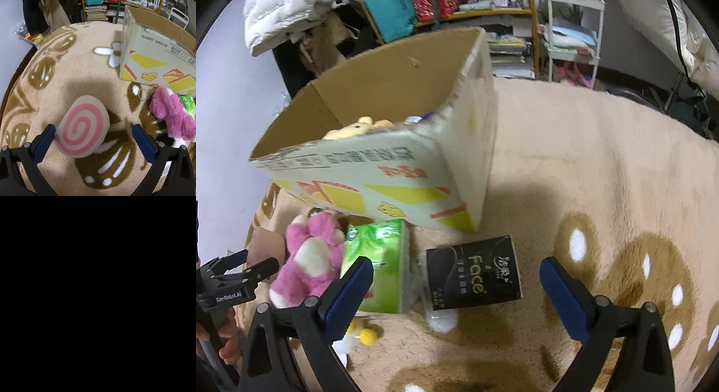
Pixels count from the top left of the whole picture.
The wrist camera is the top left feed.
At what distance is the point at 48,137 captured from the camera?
0.271ft

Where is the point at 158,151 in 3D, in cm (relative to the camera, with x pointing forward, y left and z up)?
(5.7, -5.2, -4.5)

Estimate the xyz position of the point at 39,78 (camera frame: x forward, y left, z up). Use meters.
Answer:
(0.195, 0.144, 0.049)

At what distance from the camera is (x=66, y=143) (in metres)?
0.098

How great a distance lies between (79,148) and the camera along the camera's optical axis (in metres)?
0.094

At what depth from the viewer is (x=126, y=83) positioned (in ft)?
0.546

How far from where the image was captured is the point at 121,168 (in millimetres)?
124

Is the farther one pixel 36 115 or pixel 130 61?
pixel 36 115

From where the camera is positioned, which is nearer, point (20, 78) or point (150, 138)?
point (150, 138)

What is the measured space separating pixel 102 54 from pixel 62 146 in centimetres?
19.5

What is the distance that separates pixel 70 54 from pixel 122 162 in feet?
0.839

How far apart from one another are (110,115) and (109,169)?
97 mm

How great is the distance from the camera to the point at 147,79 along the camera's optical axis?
147 millimetres

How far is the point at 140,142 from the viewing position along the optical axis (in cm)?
8.3

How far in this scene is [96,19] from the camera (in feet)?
2.105

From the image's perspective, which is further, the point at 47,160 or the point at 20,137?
the point at 20,137

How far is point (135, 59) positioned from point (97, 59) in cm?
9.8
